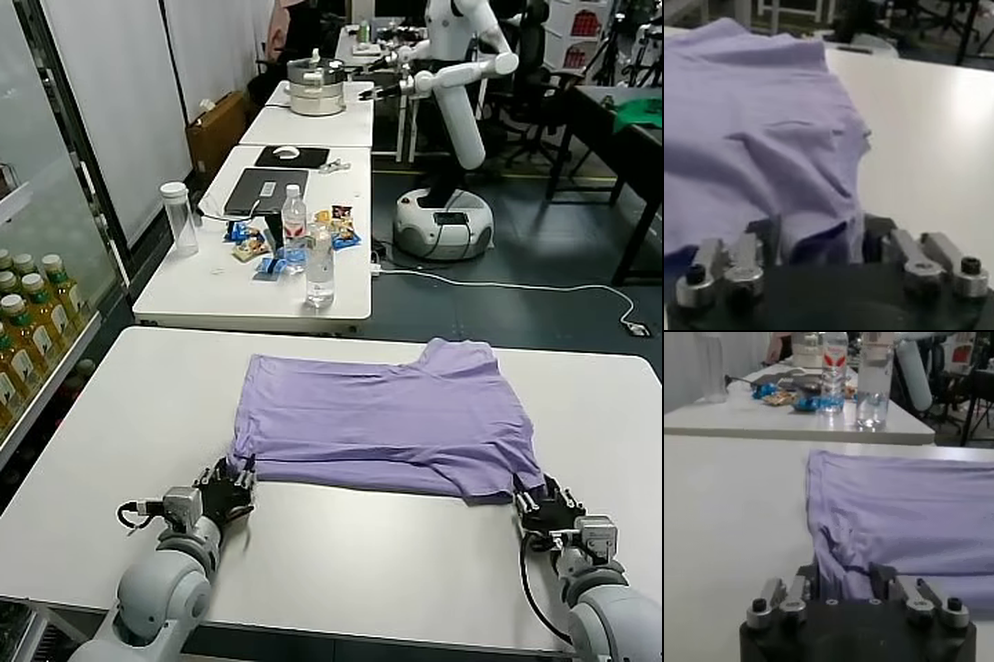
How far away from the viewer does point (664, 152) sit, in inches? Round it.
11
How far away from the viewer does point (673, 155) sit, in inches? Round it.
11
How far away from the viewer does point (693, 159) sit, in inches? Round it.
11
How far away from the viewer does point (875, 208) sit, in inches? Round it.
12
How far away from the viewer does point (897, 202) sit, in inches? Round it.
12
